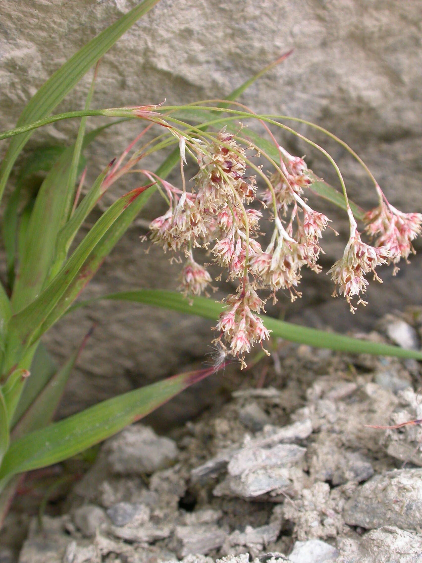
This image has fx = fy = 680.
**Question:** Compute the depth of the grass-like leaf located at (125,224) in camera coordinates.
a. 11.1 centimetres b. 18.5 centimetres
**Answer:** b

**Question:** What distance separates the grass-like leaf located at (125,224) from the small stone located at (264,458)?
a. 3.7 centimetres b. 7.7 centimetres
**Answer:** b

**Question:** the depth at the leaf with red tip located at (61,284)?
a. 16.8 centimetres b. 24.7 centimetres
**Answer:** a

**Question:** When you look at this photo, can you tell me which of the two, the pebble located at (139,451) or pixel (173,16), is positioned farther away from the camera that took it?
a. the pebble located at (139,451) b. pixel (173,16)
**Answer:** a

**Question:** Camera-wise, the flower cluster located at (356,267) or the small stone located at (264,458), which is closer?
a. the small stone b. the flower cluster
**Answer:** b

**Question:** What is the depth value of the pale grey rock located at (251,447)?
a. 9.2 centimetres b. 19.8 centimetres c. 4.3 centimetres d. 2.0 centimetres
**Answer:** b

**Question:** Where along the depth axis is pixel (110,139), counting from the camera?
a. 32.5 centimetres b. 9.4 centimetres c. 21.5 centimetres d. 14.2 centimetres
**Answer:** c

